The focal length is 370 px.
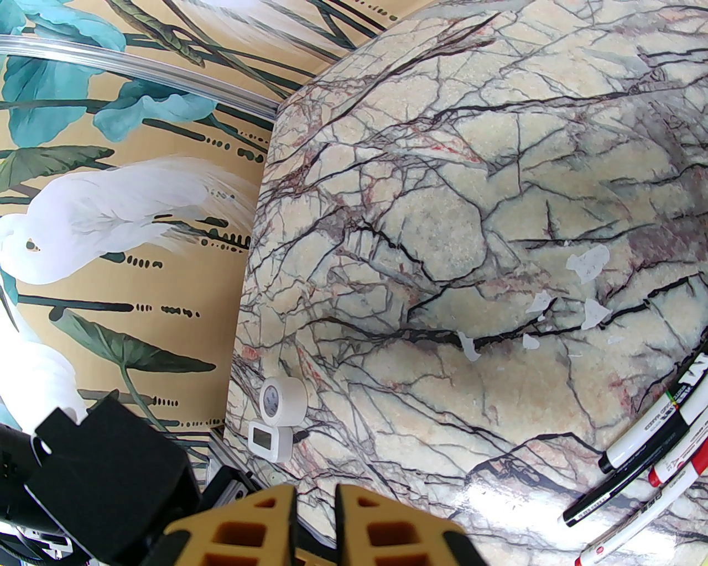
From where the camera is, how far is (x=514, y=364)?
0.246 meters

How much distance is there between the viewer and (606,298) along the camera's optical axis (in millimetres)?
191

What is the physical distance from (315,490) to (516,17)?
593 mm

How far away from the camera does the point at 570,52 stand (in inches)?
8.39

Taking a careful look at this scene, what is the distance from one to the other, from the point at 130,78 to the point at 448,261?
2.385 feet

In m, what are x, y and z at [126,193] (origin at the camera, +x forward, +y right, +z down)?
(0.635, -0.375, -0.181)

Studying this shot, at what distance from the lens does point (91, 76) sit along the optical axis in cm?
56.3

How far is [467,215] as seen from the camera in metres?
0.305

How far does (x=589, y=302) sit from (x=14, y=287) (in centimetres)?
81.6

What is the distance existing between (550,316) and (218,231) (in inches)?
25.61

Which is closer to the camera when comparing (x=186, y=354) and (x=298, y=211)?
(x=298, y=211)

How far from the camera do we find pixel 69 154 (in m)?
0.562

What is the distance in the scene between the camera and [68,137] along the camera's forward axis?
55.5cm

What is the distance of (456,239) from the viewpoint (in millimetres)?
313

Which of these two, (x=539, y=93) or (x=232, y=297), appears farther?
(x=232, y=297)

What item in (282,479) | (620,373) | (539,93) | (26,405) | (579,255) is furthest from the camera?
(26,405)

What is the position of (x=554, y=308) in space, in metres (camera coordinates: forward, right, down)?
(0.226, 0.168, 0.016)
